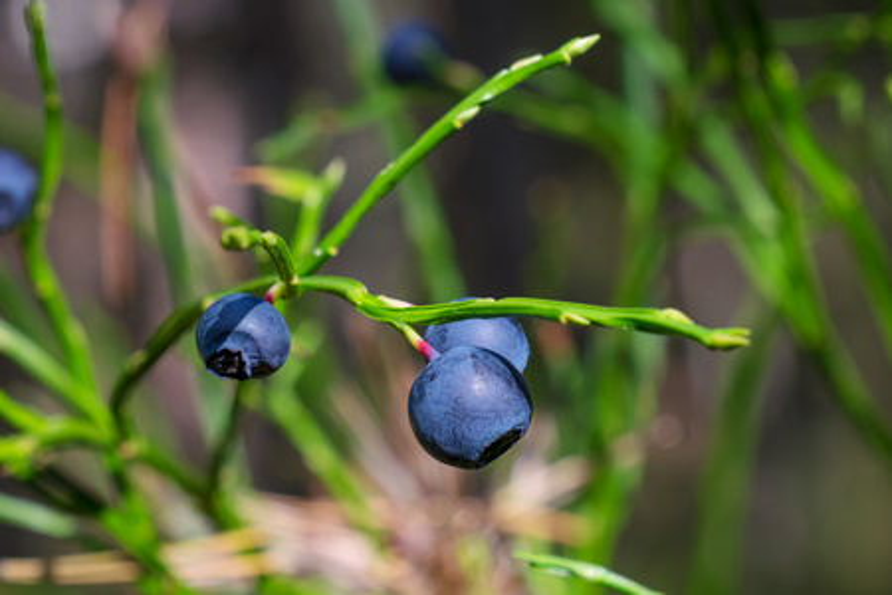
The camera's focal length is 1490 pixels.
**What's the overall length of the green stem at pixel column 526, row 308? No need to be exact.**
Around 0.03 m

**Depth of the plant stem at pixel column 437, row 139 from the viewer? No need to be exact.**
Around 0.10 m

